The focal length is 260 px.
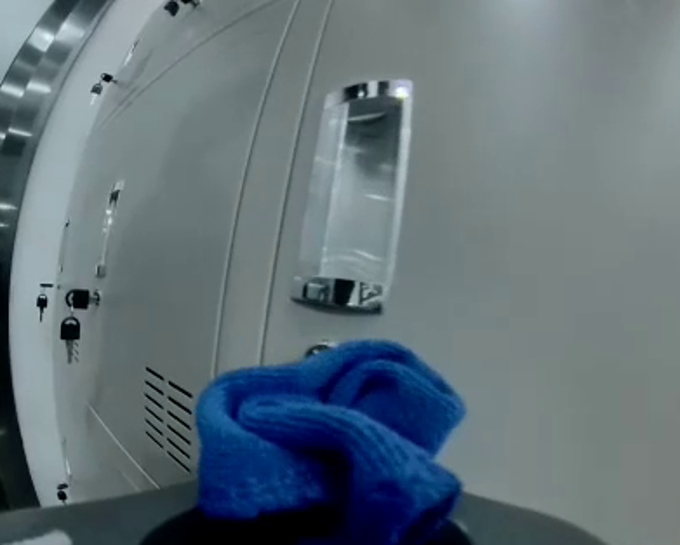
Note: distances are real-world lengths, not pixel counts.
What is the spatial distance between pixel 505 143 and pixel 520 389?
0.288 feet

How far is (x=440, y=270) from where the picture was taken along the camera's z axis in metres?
0.092

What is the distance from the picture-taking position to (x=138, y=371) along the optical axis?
0.551 ft

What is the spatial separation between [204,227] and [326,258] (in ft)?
0.297

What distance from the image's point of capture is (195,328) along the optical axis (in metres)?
0.141

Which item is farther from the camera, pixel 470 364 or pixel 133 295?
pixel 133 295

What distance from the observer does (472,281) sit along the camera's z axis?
0.285 ft

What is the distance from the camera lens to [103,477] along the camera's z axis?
200 millimetres

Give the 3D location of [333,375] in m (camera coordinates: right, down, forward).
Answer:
(-0.002, 0.036, 0.088)

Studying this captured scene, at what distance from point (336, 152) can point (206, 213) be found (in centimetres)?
8.9

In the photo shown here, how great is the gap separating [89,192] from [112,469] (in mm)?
408

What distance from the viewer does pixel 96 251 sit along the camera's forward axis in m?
0.253

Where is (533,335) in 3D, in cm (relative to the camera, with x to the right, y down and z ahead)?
(6.3, 1.8, 7.5)

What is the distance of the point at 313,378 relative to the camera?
8.6cm

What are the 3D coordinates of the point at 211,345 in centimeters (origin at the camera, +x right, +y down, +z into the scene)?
(-7.2, 3.9, 13.3)

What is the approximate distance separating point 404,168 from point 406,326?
0.062 m

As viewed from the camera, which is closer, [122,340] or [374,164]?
[374,164]

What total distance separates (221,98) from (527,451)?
0.870 feet

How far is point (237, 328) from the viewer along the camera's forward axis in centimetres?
12.6

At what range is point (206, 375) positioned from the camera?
13.1 centimetres

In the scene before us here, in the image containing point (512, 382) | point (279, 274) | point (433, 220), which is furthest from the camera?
point (279, 274)

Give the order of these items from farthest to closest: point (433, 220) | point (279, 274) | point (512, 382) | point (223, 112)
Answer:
point (223, 112)
point (279, 274)
point (433, 220)
point (512, 382)

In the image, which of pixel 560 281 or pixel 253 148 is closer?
pixel 560 281
